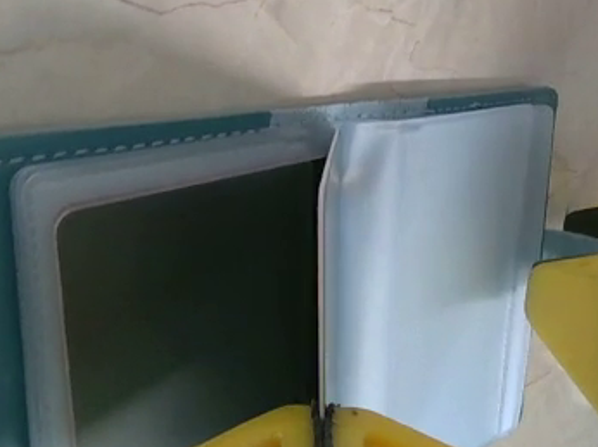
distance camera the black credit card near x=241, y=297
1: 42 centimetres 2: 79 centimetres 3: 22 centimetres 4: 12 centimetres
4
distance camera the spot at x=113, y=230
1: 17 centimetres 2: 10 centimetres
2
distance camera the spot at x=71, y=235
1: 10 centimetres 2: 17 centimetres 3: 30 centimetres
1
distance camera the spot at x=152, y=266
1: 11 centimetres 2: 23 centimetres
1
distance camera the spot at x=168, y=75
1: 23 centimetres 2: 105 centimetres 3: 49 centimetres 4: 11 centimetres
4
